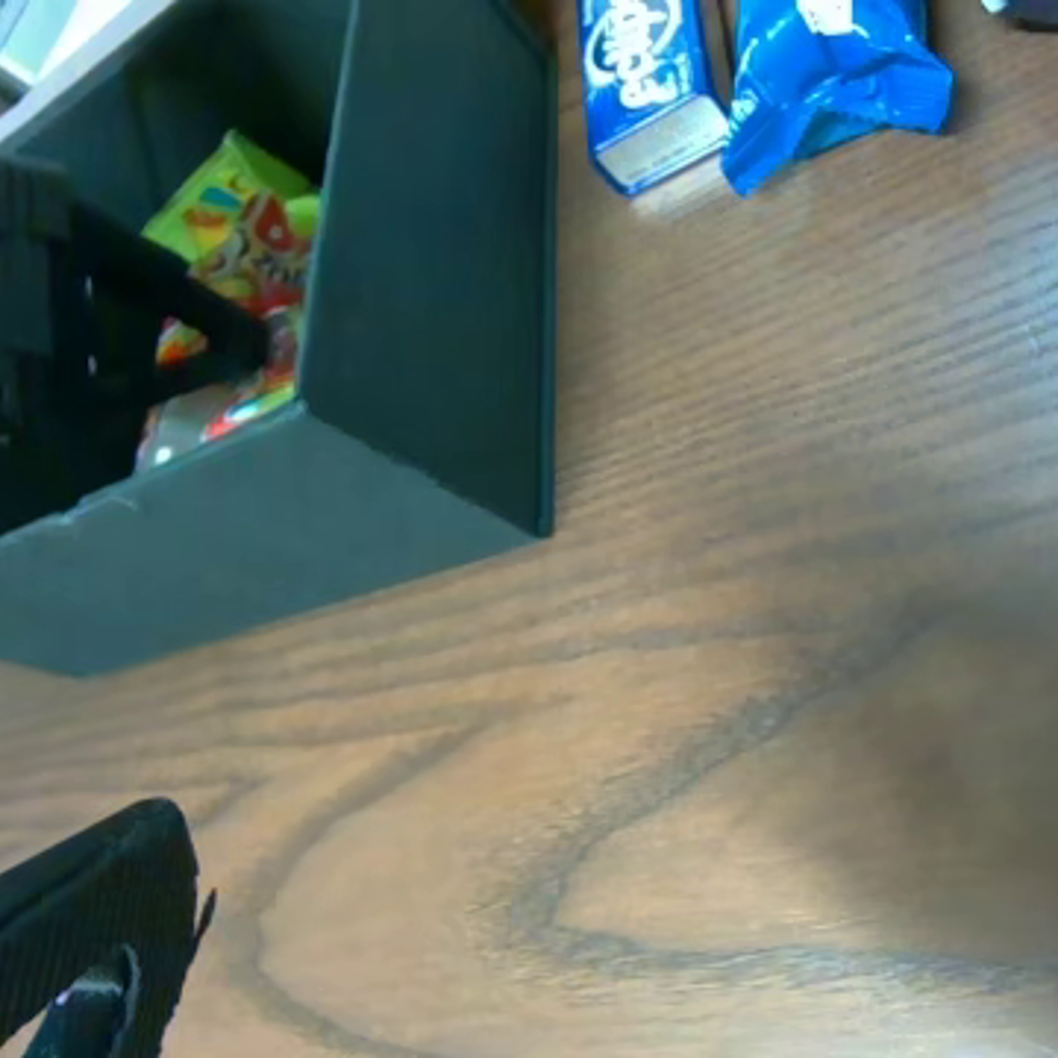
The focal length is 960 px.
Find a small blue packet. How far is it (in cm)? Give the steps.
Position in the image: (844, 77)
Opposite edges: (736, 96), (950, 96)
Apparent size = 950 − 736 = 214 px
Actual size ≈ 4.8 cm
Distance from the camera = focal length × actual size ÷ apparent size = 960 × 4.8 ÷ 214 = 21.5 cm
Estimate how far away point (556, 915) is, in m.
0.205
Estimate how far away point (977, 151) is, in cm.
21.8
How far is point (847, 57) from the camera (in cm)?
20.8
